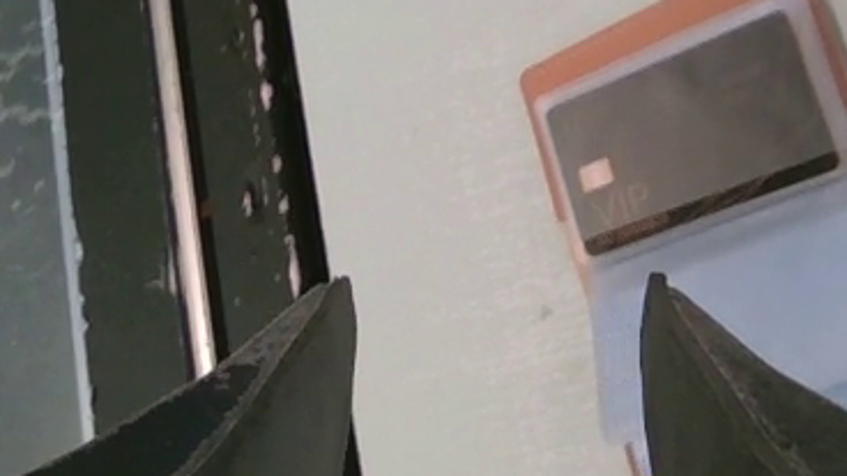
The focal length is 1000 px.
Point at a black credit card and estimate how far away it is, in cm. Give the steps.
Location: (696, 134)
Endpoints: (561, 179), (815, 88)
Apparent size = √((815 − 561)² + (179 − 88)²) = 270 px
True size ≈ 8.6 cm
Distance = focal length × true size ÷ apparent size = 1000 × 8.6 ÷ 270 = 31.9 cm
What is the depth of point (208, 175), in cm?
42.1
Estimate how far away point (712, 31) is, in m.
0.321
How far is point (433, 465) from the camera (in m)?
0.356
